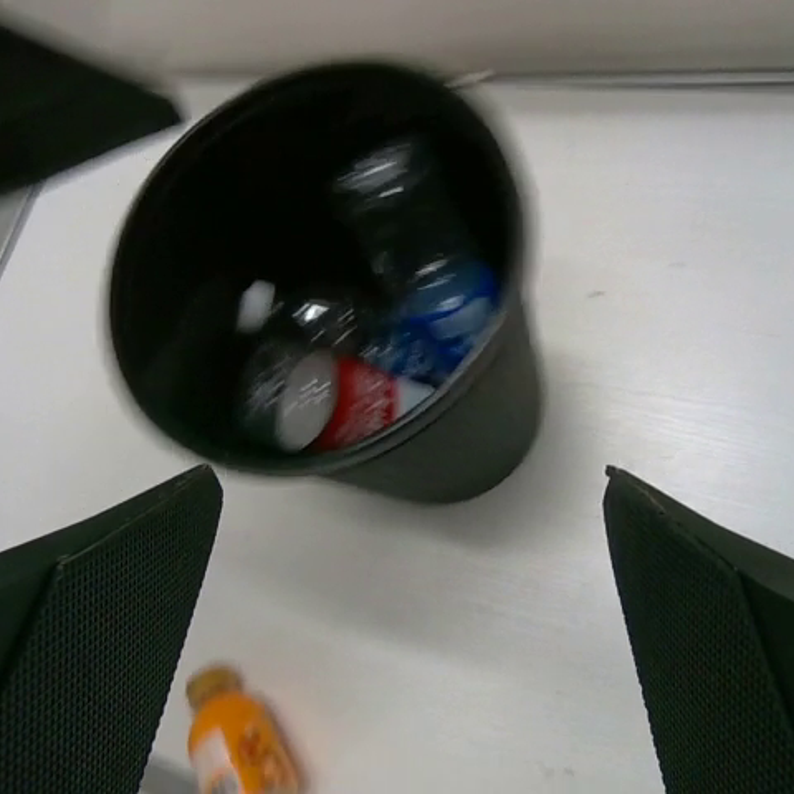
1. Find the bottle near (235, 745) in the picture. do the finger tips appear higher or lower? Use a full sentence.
The finger tips are higher in the picture.
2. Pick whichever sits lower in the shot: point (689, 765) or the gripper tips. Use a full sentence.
Point (689, 765) is lower in the shot.
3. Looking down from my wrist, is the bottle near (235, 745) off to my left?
Yes
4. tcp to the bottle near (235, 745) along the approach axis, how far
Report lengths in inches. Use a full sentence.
The forward offset of the bottle near (235, 745) from the gripper's fingertips along the gripper's pointing direction is 0.9 inches.
